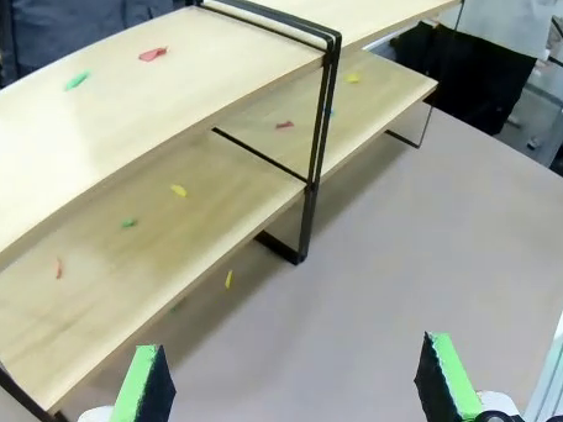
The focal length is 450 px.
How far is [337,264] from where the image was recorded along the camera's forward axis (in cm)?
67.6

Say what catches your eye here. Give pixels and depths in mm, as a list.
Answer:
- shelves (110, 121): 325 mm

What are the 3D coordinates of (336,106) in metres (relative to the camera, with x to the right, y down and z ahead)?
(0.086, -0.166, 0.694)

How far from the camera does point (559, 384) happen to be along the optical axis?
686 millimetres

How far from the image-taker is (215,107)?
0.346 metres

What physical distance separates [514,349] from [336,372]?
0.913 feet

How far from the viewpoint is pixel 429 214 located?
77.0cm

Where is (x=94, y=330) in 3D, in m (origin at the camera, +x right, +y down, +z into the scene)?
(-0.179, 0.111, 0.391)

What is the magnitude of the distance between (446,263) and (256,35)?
468 mm

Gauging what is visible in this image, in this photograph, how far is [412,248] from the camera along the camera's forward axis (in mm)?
709

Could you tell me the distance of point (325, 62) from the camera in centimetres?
43.3

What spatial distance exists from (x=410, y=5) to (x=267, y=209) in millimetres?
356

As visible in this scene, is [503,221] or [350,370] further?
[503,221]

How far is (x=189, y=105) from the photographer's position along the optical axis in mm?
346

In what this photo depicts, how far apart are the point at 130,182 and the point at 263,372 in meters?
0.293

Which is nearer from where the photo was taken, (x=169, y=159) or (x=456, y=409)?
(x=456, y=409)

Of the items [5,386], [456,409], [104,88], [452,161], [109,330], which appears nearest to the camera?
[456,409]

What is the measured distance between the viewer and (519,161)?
2.997ft
